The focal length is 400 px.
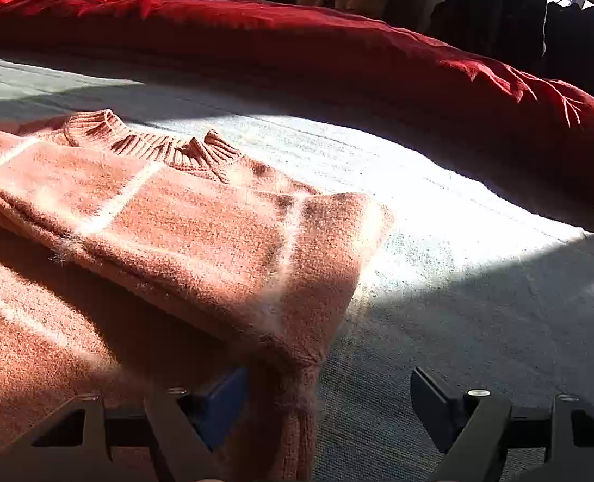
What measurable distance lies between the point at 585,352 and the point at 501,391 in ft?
0.400

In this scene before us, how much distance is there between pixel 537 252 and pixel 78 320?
0.422 meters

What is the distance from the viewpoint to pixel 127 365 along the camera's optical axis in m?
0.167

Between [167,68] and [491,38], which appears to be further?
[491,38]

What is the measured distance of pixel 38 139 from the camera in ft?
1.036

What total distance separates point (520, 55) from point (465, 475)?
58.00 inches

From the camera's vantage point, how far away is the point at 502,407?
0.270ft

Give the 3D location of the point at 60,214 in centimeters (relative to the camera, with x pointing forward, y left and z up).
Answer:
(22.2, 14.8, 2.0)

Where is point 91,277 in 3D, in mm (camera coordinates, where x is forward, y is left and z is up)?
(202, 114, -18)

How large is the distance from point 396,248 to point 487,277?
8.6cm

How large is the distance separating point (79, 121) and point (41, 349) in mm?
293

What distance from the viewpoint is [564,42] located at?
4.241ft

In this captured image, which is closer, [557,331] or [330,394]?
[330,394]

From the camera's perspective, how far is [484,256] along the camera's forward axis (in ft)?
1.129

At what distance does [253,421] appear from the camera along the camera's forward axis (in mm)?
156

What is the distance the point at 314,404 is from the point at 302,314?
0.045 m

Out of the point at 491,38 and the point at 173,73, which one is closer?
the point at 173,73

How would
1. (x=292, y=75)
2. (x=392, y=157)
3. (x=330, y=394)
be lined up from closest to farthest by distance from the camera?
(x=330, y=394) < (x=392, y=157) < (x=292, y=75)

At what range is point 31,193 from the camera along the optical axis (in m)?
0.235

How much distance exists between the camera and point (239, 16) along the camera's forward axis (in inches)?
25.25

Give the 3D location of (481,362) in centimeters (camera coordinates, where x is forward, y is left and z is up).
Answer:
(23.2, -11.8, -7.7)

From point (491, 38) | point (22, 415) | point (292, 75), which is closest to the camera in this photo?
point (22, 415)

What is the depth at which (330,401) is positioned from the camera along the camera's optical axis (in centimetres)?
18.6
